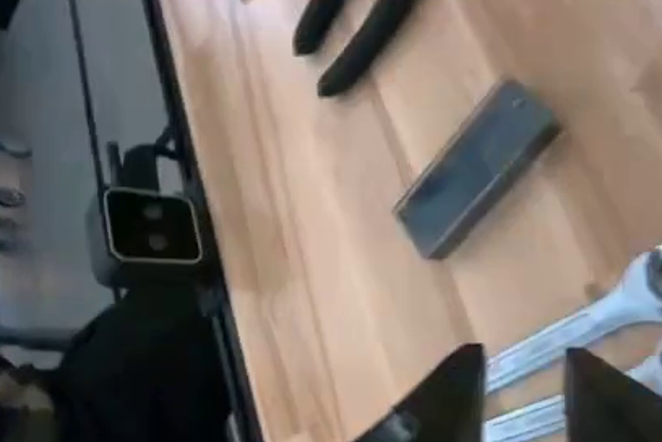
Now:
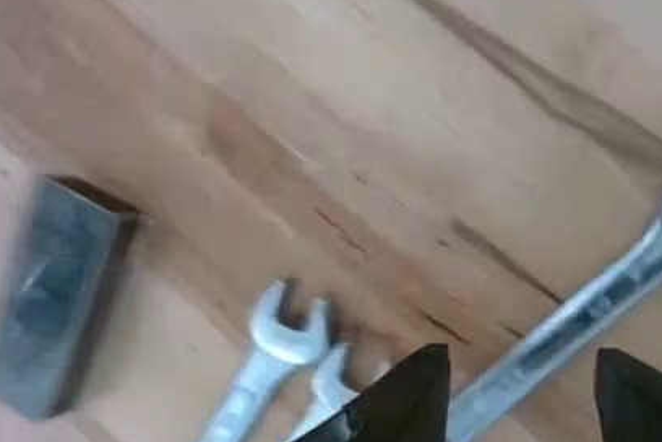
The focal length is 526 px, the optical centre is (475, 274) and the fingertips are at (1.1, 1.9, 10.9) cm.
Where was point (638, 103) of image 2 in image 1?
out of view
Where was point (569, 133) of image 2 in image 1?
out of view
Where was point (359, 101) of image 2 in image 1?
out of view
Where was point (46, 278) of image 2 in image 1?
[473, 154]
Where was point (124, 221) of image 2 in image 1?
[546, 129]
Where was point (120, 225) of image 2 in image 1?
[542, 131]
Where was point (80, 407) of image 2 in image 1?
[447, 262]
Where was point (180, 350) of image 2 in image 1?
[542, 245]
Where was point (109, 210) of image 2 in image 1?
[537, 117]
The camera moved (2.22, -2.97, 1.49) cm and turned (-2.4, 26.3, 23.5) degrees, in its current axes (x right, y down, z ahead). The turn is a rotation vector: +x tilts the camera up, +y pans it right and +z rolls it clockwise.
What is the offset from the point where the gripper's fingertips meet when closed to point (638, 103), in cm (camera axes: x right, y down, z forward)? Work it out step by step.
Match in image 1: out of view, so can't triangulate
Depth ~ 12.4 cm
Right of the camera = (x - centre x) * depth / focal length = (638 - 475) * 12.4 / 526 = 3.8 cm
Down from the camera = (y - centre y) * depth / focal length = (103 - 274) * 12.4 / 526 = -4.0 cm
Offset = (right, down, depth) - fingertips = (3.8, -4.0, 12.4) - (1.1, 1.9, 10.9) = (2.7, -5.9, 1.5) cm
Between the fingers? no
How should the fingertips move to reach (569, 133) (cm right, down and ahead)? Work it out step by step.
Match in image 1: out of view, so can't triangulate
Depth ~ 12.7 cm
Right of the camera = (x - centre x) * depth / focal length = (569 - 475) * 12.7 / 526 = 2.3 cm
Down from the camera = (y - centre y) * depth / focal length = (133 - 274) * 12.7 / 526 = -3.4 cm
Offset = (right, down, depth) - fingertips = (2.3, -3.4, 12.7) - (1.1, 1.9, 10.9) = (1.2, -5.3, 1.8) cm
Between the fingers? no
